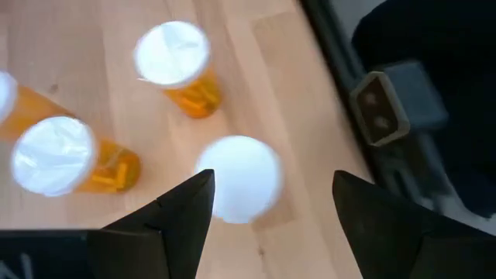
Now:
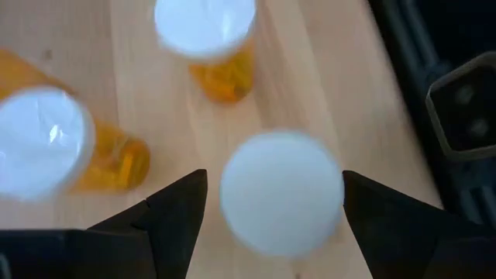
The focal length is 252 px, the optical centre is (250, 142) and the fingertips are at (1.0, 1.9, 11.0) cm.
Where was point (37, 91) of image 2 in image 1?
[54, 118]
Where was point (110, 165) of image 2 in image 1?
[108, 172]
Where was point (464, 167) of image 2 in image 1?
[389, 154]
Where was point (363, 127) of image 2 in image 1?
[310, 128]
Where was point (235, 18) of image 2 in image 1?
[195, 55]
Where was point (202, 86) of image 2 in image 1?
[179, 105]
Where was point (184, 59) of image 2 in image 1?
[160, 88]
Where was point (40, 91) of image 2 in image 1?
[56, 118]
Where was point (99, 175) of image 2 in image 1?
[100, 180]
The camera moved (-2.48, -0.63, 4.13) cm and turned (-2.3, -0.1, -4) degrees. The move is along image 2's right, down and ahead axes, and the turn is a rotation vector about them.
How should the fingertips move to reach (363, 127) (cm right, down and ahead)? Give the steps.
Match in image 1: (310, 128)
Lens distortion: small
Corrected for the turn = (310, 128) rotated by (2.3, 0.1, 4) degrees = (312, 122)
Shift in x = 312 - 363 = -51 px
Pixels from centre = 312 - 250 = 62 px
Depth = (focal length × move right - pixels from centre × move ahead) / shift = (252 × (-2.48) - 62 × 4.13) / (-51) = (-624.96 - 256.06) / (-51) = -881.02 / (-51) = 17.3 cm
Right of the camera = (x - centre x) × depth / focal length = (363 - 250) × 17.3 / 252 = 7.8 cm
Down from the camera = (y - centre y) × depth / focal length = (127 - 142) × 17.3 / 252 = -1.0 cm
Offset = (right, down, depth) - fingertips = (7.8, -1.0, 17.3) - (1.0, 1.9, 11.0) = (6.8, -2.9, 6.3) cm
Would the fingertips close on that exact spot? no
